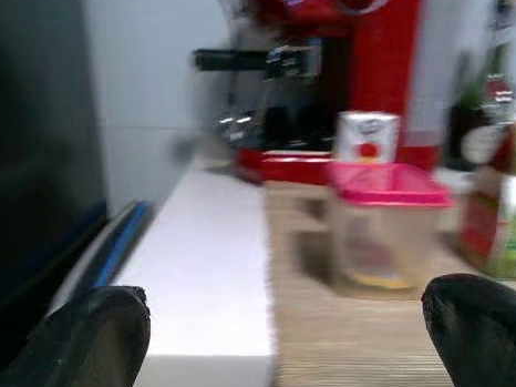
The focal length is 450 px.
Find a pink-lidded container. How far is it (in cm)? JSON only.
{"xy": [387, 206], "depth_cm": 24.7}
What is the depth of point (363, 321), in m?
0.251
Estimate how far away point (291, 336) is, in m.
0.234
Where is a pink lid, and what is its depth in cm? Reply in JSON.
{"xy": [404, 184], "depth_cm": 26.3}
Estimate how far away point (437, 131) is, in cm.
53.2
